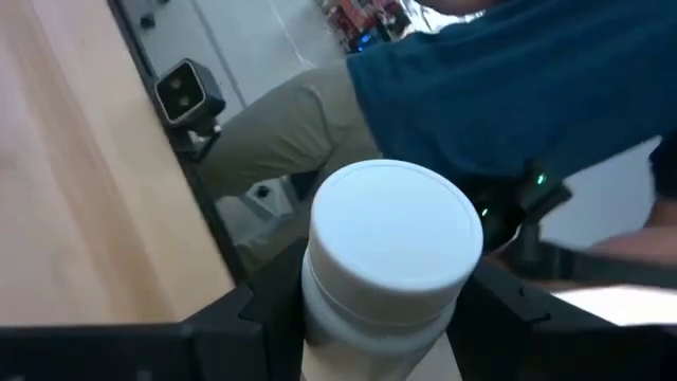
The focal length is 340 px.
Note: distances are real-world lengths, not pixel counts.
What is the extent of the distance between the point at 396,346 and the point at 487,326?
2.0cm

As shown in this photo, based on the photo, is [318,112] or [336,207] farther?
[318,112]

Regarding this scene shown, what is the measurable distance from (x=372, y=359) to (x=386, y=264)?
0.095 feet

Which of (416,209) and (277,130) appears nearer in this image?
(416,209)

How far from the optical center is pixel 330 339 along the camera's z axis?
8.0cm

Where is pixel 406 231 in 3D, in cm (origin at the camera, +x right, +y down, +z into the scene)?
(1.4, 0.8, 7.3)

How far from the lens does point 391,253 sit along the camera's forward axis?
0.227ft

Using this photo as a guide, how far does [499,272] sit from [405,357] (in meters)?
0.030

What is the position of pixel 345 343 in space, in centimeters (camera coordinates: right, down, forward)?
(0.1, 3.4, 7.8)

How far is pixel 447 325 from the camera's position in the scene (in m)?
0.083

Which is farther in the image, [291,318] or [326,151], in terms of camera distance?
[326,151]

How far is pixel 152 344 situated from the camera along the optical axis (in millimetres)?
35

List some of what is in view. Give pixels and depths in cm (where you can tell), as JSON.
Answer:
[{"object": "person", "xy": [509, 95]}, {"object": "pill bottle", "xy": [391, 264], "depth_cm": 6.8}]

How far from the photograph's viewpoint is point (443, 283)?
0.066 m

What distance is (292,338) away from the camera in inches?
3.05

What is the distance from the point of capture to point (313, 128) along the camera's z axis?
1.966 feet

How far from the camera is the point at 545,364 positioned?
5.5cm

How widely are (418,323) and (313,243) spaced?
28mm
